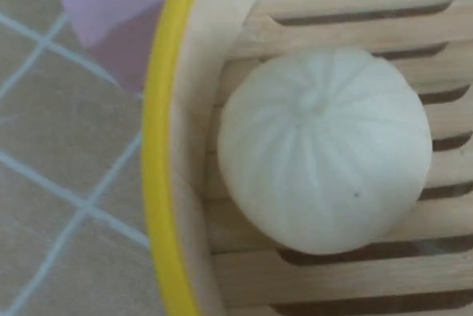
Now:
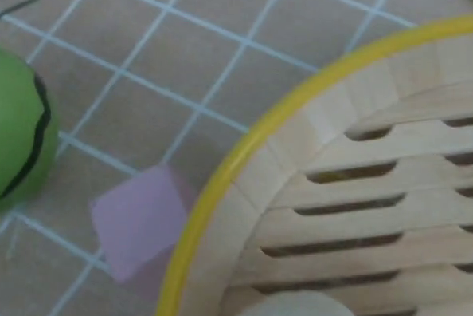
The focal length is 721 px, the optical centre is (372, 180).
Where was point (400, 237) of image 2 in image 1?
[447, 6]
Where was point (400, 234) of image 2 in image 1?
[448, 3]
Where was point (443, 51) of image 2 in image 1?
out of view
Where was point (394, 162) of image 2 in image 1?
out of view
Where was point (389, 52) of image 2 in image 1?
out of view
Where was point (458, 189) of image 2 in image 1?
out of view
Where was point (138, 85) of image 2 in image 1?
out of view
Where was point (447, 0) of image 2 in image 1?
out of view
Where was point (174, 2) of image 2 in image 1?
out of view
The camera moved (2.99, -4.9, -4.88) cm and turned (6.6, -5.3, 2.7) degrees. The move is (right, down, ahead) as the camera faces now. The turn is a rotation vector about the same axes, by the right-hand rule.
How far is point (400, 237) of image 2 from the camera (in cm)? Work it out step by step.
Match in image 1: (447, 6)
Lens distortion: small
Corrected for the turn = (447, 6) rotated by (-6.6, 5.3, -2.7) degrees = (507, 85)
Shift in y = 85 - 237 = -152 px
Pixels from centre = 85 - 180 = -95 px
Depth = (focal length * move down - pixels from centre * move ahead) / shift = (721 * (-4.9) - (-95) * (-4.88)) / (-152) = (-3532.9 - 463.6) / (-152) = -3996.5 / (-152) = 26.3 cm
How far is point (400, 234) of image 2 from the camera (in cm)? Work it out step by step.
Match in image 1: (448, 3)
Lens distortion: small
Corrected for the turn = (448, 3) rotated by (-6.6, 5.3, -2.7) degrees = (507, 82)
Shift in y = 82 - 234 = -152 px
Pixels from centre = 82 - 180 = -98 px
Depth = (focal length * move down - pixels from centre * move ahead) / shift = (721 * (-4.9) - (-98) * (-4.88)) / (-152) = (-3532.9 - 478.24) / (-152) = -4011.14 / (-152) = 26.4 cm
